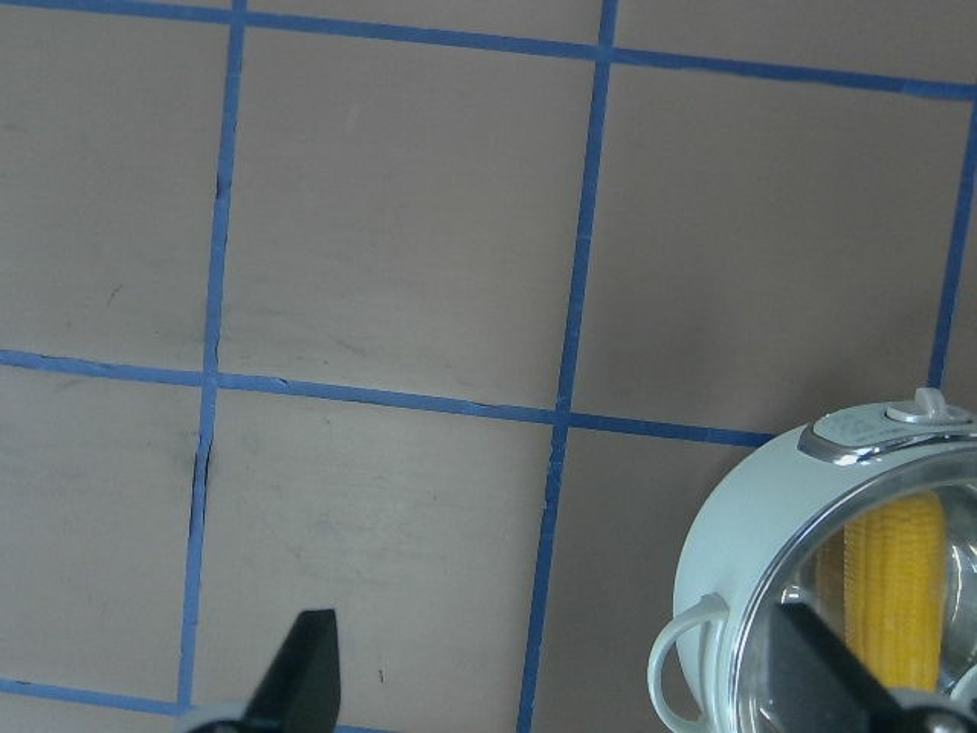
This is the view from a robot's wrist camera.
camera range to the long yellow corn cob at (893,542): 382 mm
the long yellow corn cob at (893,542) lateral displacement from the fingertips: 205 mm to the right
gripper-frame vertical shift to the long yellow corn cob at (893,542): 60 mm down
